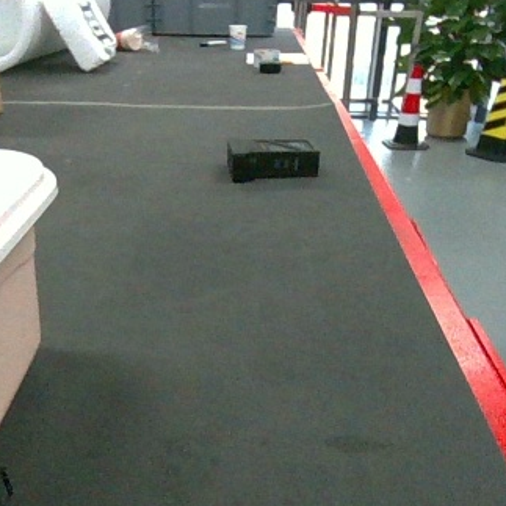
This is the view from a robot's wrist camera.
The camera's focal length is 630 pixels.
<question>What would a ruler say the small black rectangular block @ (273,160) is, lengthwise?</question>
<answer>About 14.8 centimeters</answer>
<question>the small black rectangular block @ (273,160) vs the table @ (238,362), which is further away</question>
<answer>The small black rectangular block</answer>
